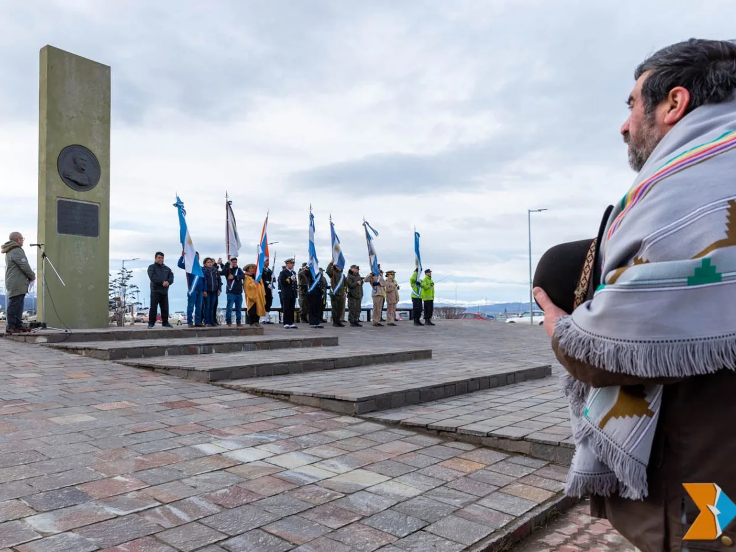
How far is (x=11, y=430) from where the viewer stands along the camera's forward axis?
425 centimetres

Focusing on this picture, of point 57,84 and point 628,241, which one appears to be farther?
point 57,84

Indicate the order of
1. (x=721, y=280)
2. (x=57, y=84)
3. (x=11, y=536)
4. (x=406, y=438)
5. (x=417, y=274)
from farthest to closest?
(x=417, y=274)
(x=57, y=84)
(x=406, y=438)
(x=11, y=536)
(x=721, y=280)

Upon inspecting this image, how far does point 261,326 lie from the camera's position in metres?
14.8

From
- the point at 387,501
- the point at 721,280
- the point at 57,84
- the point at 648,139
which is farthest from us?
the point at 57,84

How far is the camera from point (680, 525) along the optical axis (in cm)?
122

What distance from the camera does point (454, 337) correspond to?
1720 cm

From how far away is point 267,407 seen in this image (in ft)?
17.9

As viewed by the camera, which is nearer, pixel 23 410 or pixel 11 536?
pixel 11 536

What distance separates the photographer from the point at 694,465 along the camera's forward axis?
1198 mm

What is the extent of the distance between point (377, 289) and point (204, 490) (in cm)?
1830

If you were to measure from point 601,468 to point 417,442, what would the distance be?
336cm

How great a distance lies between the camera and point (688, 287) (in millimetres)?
1156

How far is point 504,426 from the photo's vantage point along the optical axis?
4.82 m

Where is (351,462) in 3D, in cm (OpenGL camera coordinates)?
(-12, -127, -396)

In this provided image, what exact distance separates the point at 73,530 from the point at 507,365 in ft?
23.0

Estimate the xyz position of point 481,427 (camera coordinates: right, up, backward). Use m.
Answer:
(0.92, -1.24, -4.77)

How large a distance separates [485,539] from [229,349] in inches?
272

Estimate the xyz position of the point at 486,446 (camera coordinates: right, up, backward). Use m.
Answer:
(0.92, -1.33, -4.56)

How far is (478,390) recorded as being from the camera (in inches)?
275

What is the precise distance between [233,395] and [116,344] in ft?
11.9

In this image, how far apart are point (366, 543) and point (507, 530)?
77 centimetres

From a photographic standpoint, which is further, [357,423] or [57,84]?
[57,84]
